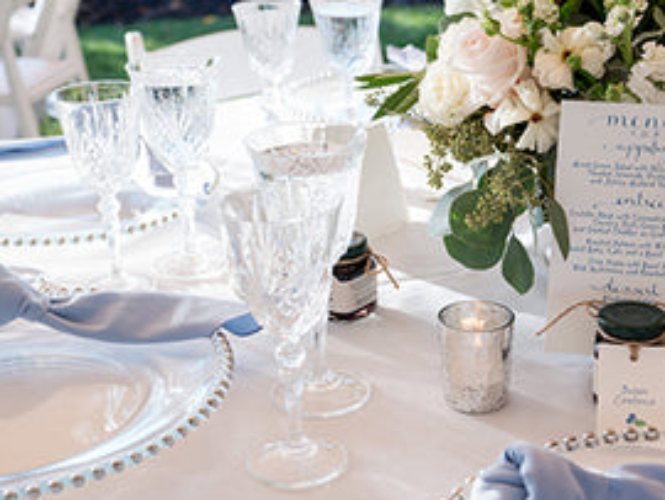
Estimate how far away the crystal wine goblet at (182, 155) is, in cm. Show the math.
Edges: (169, 59), (182, 283)
True size ~ 23.5 cm
Apparent size = sqrt((182 - 169)**2 + (283 - 59)**2) = 224 px
Focal length ~ 1080 px
Depth = focal length * true size / apparent size = 1080 * 23.5 / 224 = 113.3 cm
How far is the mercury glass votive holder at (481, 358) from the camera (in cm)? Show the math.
Edges: (476, 299), (476, 415)
True size ~ 9.6 cm
Apparent size = 415 - 299 = 116 px
Depth = focal length * true size / apparent size = 1080 * 9.6 / 116 = 89.4 cm
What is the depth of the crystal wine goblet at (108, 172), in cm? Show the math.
Edges: (86, 81), (128, 286)
True size ~ 21.6 cm
Apparent size = sqrt((128 - 86)**2 + (286 - 81)**2) = 209 px
Depth = focal length * true size / apparent size = 1080 * 21.6 / 209 = 111.6 cm
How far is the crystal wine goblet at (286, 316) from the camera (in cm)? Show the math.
Edges: (261, 193), (291, 489)
True size ~ 21.9 cm
Apparent size = sqrt((291 - 261)**2 + (489 - 193)**2) = 298 px
Depth = focal length * true size / apparent size = 1080 * 21.9 / 298 = 79.4 cm
